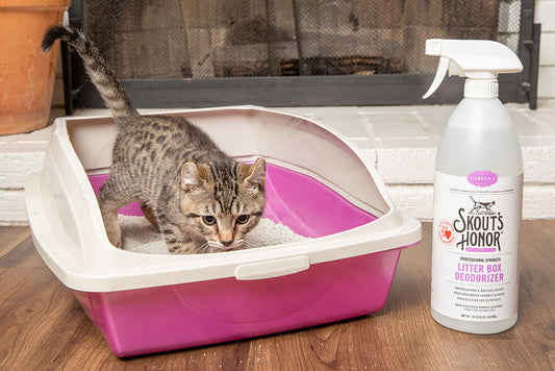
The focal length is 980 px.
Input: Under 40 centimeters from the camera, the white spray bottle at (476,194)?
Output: No.
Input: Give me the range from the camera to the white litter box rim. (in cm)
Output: 93.3 centimeters.
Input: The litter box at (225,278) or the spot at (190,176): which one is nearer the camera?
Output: The litter box at (225,278).
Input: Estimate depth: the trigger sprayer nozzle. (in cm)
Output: 96.5 centimeters.
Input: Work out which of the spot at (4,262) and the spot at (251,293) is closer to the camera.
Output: The spot at (251,293).
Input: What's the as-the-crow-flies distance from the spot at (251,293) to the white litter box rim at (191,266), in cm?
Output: 7.7 centimeters.
